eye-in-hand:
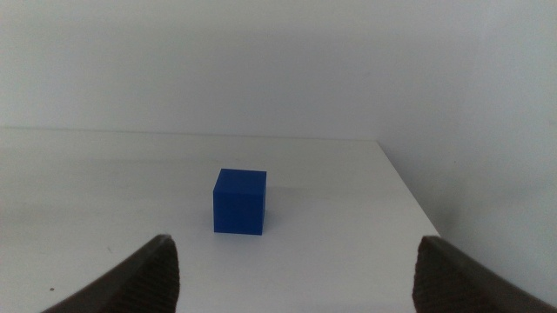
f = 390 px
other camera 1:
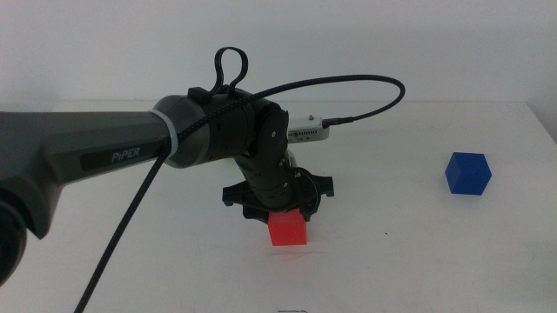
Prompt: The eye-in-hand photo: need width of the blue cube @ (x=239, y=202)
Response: around 5.2 centimetres

